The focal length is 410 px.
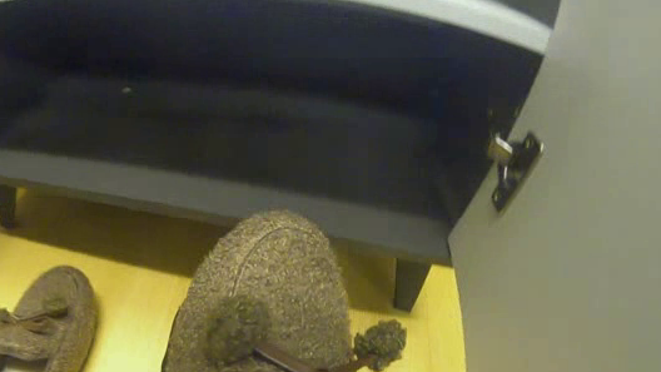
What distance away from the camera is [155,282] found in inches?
14.13

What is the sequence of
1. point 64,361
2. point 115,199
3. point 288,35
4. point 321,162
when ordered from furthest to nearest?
point 288,35 → point 321,162 → point 115,199 → point 64,361

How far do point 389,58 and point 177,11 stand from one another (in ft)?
0.856

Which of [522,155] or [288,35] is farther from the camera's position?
[288,35]

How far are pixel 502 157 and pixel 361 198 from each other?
5.65 inches

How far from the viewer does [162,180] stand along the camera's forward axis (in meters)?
0.317

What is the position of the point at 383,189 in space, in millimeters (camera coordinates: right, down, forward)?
(50, 3, 367)

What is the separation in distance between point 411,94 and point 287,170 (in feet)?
0.747

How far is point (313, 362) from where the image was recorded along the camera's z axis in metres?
0.122

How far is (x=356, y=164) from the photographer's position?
391 mm

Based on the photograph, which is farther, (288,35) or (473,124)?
(288,35)

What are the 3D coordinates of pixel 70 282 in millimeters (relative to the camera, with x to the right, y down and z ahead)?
(-221, 93, 281)

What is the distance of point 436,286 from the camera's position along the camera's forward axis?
0.447m

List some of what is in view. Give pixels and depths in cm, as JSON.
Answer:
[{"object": "slipper", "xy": [278, 342], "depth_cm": 12.3}, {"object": "floor", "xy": [125, 279], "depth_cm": 35.0}]

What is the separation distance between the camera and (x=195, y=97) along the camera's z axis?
448 mm

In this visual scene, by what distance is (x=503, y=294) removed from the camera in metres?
0.223

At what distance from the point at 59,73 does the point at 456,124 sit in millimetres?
479

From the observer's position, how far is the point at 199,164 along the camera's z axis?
344mm
